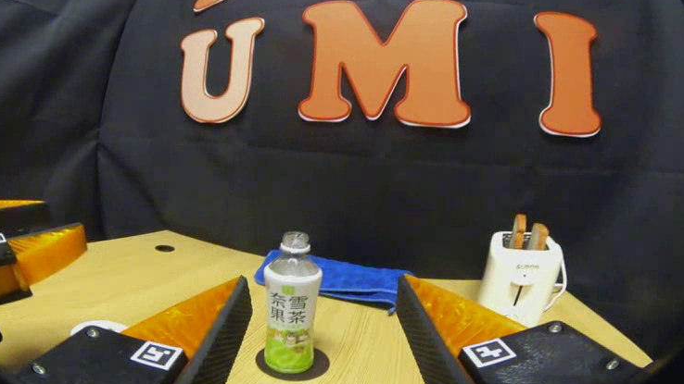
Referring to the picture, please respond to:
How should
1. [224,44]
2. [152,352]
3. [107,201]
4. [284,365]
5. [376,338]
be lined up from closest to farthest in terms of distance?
[152,352], [284,365], [376,338], [224,44], [107,201]

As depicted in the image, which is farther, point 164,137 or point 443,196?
point 164,137

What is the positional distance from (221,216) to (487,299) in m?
0.648

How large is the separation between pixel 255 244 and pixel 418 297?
65.0 centimetres

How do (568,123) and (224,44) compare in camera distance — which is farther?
(224,44)

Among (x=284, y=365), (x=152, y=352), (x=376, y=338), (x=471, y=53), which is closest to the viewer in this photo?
(x=152, y=352)

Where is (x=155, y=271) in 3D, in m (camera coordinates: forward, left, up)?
(0.537, 0.398, -0.215)

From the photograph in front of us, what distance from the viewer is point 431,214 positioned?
57.9cm

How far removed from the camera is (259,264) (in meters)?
0.681

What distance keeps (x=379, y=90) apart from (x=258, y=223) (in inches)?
17.72

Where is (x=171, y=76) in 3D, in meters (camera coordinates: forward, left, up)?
(0.745, 0.528, 0.394)

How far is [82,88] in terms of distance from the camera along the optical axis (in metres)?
0.688

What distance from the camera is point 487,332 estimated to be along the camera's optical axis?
9.2 cm

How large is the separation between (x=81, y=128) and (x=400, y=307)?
114.2 cm

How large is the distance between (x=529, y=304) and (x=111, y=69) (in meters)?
1.473

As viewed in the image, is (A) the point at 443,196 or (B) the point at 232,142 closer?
(A) the point at 443,196

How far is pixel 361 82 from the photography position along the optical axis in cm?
56.6

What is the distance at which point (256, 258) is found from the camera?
0.713m

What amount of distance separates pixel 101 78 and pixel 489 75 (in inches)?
48.95

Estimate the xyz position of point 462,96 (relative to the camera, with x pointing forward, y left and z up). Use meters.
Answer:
(0.510, -0.237, 0.199)

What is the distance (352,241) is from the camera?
64.5 centimetres

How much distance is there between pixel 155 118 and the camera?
2.552ft

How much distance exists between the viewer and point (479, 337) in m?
0.089
